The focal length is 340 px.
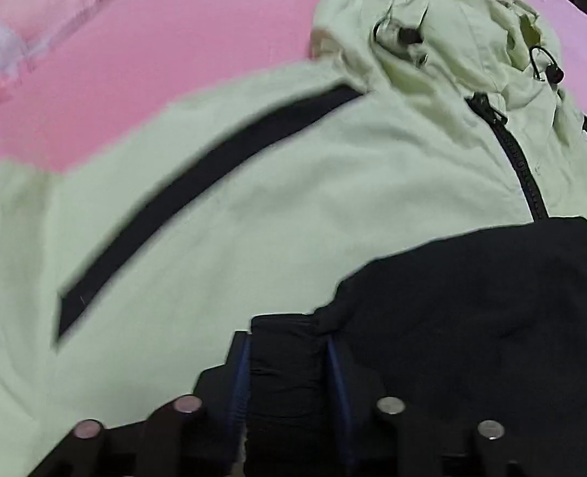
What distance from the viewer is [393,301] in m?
0.12

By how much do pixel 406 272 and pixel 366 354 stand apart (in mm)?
37

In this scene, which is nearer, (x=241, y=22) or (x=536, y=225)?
(x=536, y=225)

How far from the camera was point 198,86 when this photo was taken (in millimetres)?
221

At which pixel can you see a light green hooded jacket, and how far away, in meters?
(274, 193), 0.145 meters

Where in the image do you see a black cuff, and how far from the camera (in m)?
(285,368), 0.107 m

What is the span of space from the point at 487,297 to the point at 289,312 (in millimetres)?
82

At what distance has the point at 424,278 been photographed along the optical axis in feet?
0.41

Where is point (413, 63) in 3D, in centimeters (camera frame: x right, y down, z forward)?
(8.0, -11.7, 19.1)

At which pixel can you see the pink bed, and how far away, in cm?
[204, 8], 32.4 cm

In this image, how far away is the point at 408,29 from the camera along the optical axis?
0.18 m

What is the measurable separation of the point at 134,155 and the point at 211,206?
0.232ft

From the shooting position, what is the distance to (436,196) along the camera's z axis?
14.7cm

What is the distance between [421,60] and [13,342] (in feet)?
0.93

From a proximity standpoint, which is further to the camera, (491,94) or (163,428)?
(491,94)

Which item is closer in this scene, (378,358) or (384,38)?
(378,358)

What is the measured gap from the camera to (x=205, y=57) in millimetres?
245

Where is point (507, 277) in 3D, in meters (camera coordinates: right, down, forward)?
(0.093, 0.015, 0.123)

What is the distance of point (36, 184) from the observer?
15.5cm

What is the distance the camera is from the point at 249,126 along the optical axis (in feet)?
0.54
